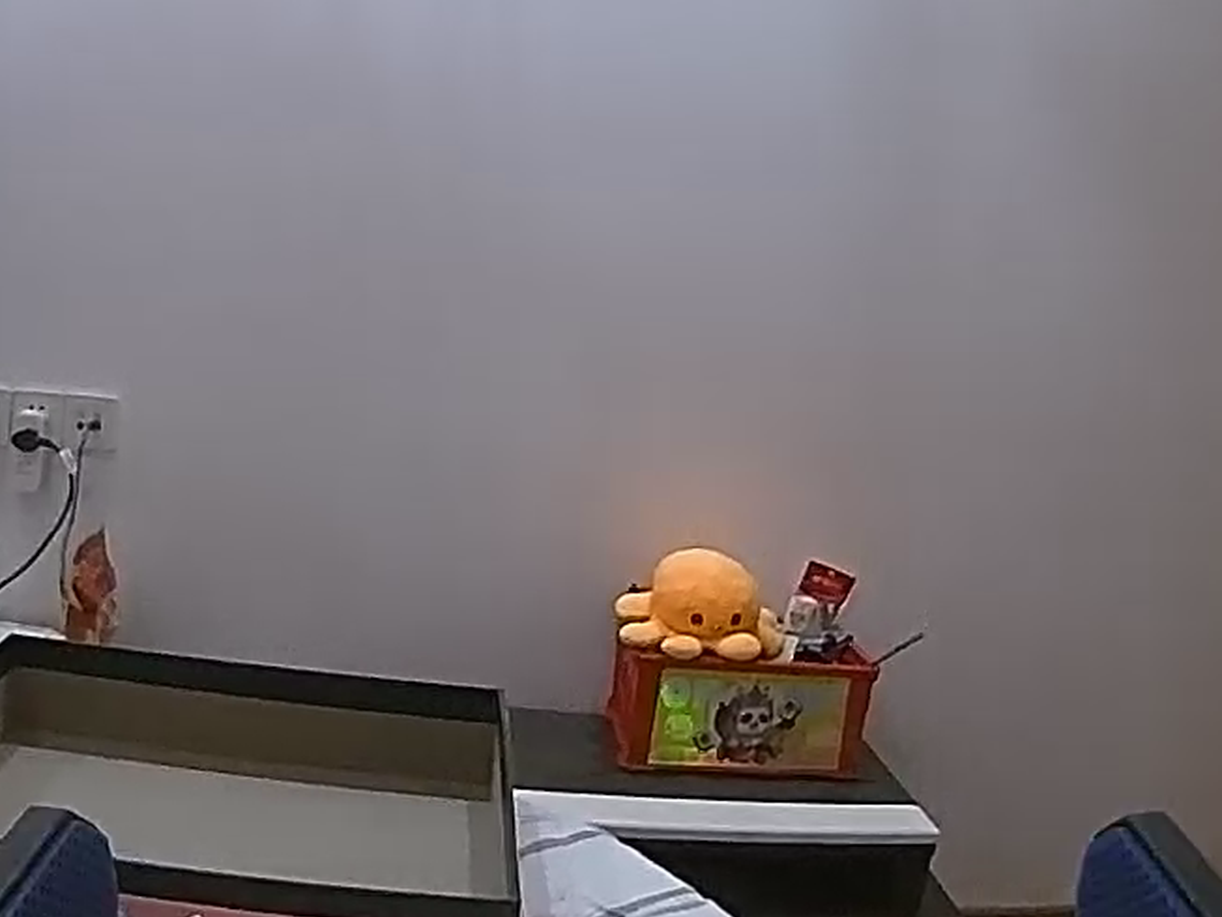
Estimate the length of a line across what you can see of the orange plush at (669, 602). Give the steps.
Real size ≈ 18.8 cm
Opposite edges: (618, 599), (762, 608)
Apparent size = √((762 - 618)² + (608 - 599)²) = 144 px
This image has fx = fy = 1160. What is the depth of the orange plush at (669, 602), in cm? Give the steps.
Distance = focal length · real size / apparent size = 1160 · 18.8 / 144 = 151.4 cm
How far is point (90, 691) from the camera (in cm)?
58.3
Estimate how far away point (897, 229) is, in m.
1.584
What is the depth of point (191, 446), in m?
1.533
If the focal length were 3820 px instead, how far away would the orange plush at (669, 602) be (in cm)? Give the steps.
Distance = focal length · real size / apparent size = 3820 · 18.8 / 144 = 498.7 cm
